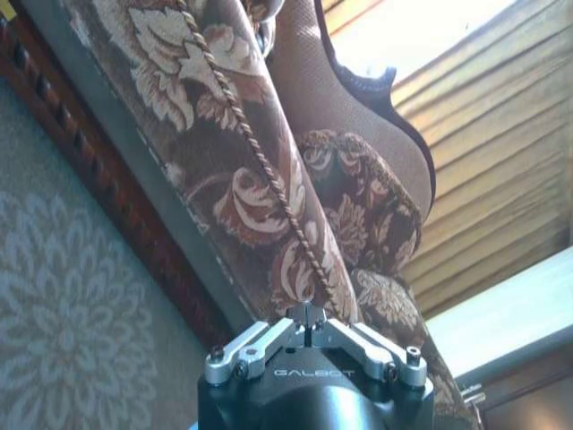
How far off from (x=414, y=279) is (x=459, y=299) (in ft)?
1.73

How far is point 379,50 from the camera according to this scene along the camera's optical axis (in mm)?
1950

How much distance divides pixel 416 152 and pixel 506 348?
135.2cm

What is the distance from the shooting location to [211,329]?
0.73 metres

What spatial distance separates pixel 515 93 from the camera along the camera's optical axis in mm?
2151

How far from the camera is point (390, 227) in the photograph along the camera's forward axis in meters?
1.44

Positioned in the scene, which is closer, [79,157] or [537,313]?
[79,157]

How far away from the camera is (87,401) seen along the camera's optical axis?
0.51 metres

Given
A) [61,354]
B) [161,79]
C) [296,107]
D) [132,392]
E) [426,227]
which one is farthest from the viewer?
[426,227]

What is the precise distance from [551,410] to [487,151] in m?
1.46

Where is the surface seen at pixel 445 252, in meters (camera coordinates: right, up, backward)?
(1.420, -0.240, -2.669)

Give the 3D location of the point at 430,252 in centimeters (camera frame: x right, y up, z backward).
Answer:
(127.9, -24.0, -266.8)

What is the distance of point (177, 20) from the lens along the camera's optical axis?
41.3 cm

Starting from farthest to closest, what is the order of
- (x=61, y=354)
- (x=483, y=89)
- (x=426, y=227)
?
(x=426, y=227) > (x=483, y=89) > (x=61, y=354)

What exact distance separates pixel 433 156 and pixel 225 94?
86.74 inches

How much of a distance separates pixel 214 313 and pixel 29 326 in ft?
1.14

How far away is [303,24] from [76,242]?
1047 millimetres

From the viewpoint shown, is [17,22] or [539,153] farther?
[539,153]

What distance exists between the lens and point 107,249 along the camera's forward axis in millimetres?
653

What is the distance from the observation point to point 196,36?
428 millimetres

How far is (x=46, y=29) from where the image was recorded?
0.46m

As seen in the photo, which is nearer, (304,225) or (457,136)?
(304,225)

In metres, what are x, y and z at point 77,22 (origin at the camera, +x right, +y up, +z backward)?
(-0.294, 0.201, -0.398)
